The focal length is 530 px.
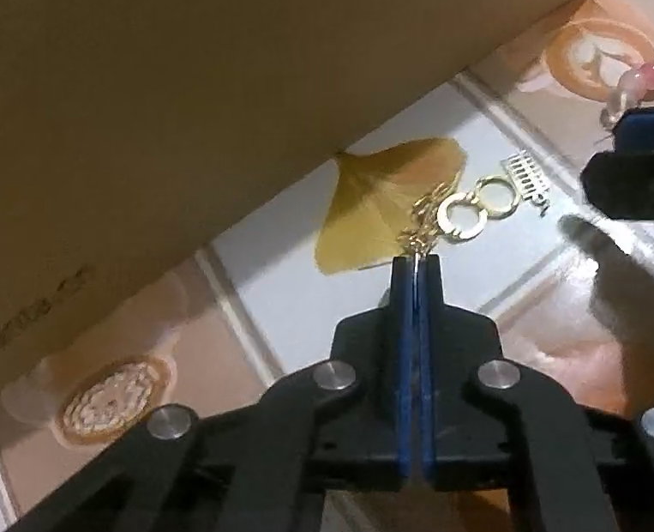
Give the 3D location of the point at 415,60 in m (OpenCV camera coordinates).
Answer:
(0.024, -0.057, 0.137)

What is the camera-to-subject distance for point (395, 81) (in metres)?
0.140

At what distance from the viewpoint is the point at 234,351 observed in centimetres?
13.5

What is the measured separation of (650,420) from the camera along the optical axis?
0.213 feet

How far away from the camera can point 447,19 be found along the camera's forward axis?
130 mm

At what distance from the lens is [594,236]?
0.412 ft

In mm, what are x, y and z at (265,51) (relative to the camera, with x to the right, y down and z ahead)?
(-14, -45, 105)

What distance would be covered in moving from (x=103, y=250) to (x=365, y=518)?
88mm

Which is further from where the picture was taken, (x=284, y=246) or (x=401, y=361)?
(x=284, y=246)

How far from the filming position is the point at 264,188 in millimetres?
144

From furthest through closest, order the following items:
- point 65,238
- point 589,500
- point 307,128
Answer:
point 307,128, point 65,238, point 589,500

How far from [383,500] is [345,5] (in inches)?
4.42

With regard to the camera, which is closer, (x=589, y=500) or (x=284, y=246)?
(x=589, y=500)

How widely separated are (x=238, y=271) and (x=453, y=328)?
0.068 meters

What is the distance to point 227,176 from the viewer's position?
131 millimetres

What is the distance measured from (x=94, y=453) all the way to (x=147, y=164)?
3.19 inches

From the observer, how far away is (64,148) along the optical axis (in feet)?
0.309
